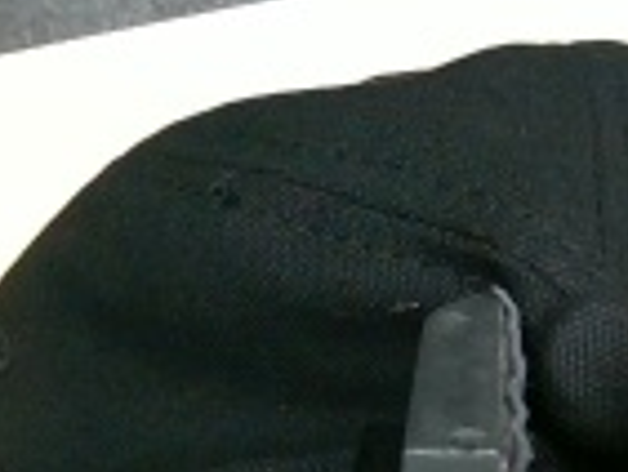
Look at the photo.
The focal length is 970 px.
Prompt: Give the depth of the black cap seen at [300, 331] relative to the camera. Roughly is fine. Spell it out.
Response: One hundred twenty-six millimetres.

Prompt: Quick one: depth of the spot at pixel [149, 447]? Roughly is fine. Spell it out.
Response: One hundred thirty-nine millimetres.

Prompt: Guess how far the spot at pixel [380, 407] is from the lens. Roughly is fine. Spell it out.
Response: One hundred nineteen millimetres.

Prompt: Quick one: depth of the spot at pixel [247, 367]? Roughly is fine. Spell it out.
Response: One hundred thirty-two millimetres.

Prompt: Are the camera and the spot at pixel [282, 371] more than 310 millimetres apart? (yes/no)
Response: No.

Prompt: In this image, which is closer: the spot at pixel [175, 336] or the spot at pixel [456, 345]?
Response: The spot at pixel [456, 345].

